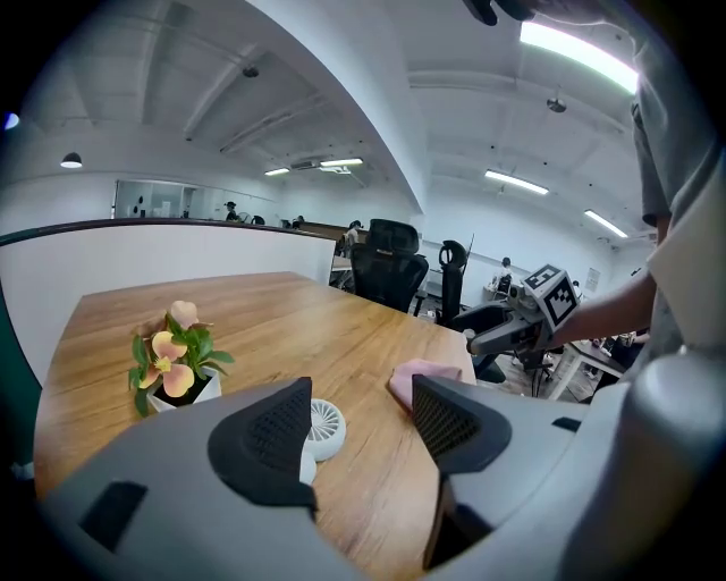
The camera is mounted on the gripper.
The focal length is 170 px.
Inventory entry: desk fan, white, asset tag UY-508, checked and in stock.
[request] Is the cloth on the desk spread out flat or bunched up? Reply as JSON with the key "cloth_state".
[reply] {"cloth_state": "bunched up"}
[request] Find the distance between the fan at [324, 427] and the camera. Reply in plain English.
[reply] It's 0.16 m away.
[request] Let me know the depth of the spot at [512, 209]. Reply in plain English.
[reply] Depth: 3.12 m.
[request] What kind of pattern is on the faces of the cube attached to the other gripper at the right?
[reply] black-and-white square marker pattern
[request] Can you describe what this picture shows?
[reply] A gripper reaches over a wooden desk with a potted flower, a small white fan and a pink cloth, in an office with chairs and people in the background.
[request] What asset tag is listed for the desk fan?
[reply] The desk fan's asset tag is UY-508.
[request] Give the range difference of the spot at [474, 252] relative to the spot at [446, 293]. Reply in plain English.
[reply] By about 2.67 m.
